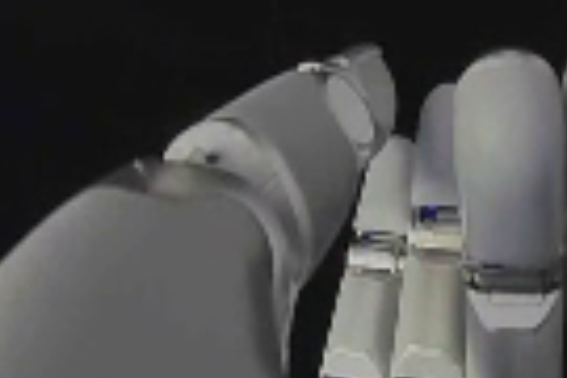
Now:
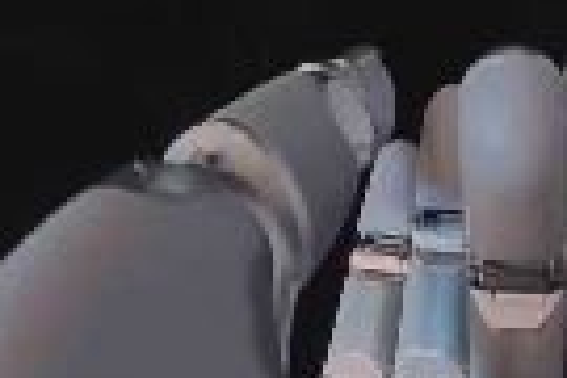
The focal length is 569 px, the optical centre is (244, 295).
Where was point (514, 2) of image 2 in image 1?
out of view
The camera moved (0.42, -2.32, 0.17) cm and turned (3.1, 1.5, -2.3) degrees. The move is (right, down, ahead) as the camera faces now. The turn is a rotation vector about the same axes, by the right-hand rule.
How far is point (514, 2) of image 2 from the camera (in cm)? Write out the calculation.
In image 1: out of view, so can't triangulate
Estimated depth ≈ 68.8 cm
